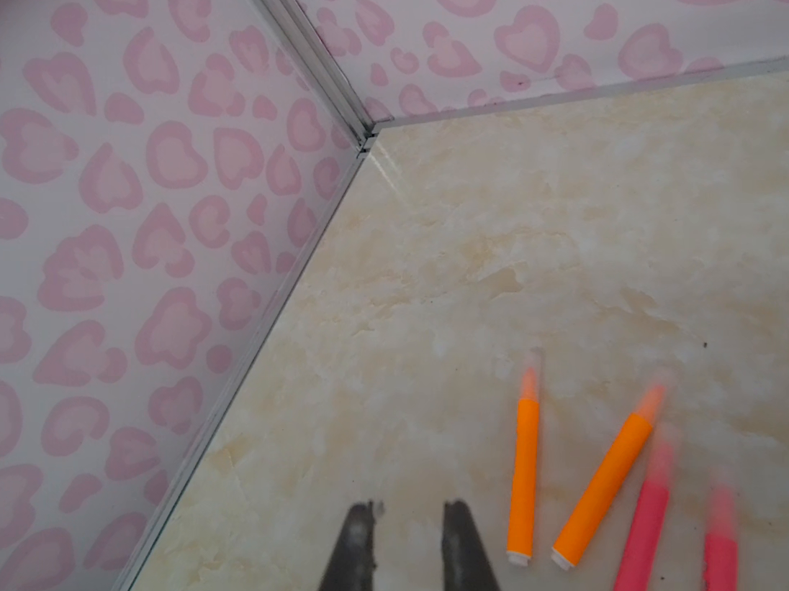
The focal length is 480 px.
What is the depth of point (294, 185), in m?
0.683
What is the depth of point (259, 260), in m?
0.649
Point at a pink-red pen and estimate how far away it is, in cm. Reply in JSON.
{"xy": [645, 532], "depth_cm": 27.4}
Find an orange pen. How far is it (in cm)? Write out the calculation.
Location: (582, 523)
Edges: (559, 565), (666, 376)
Size in the image = sqrt((666 - 559)^2 + (565 - 376)^2) = 217 px
Physical size: about 13.1 cm
Depth = focal length * physical size / size in the image = 480 * 13.1 / 217 = 29.0 cm
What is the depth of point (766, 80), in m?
0.416
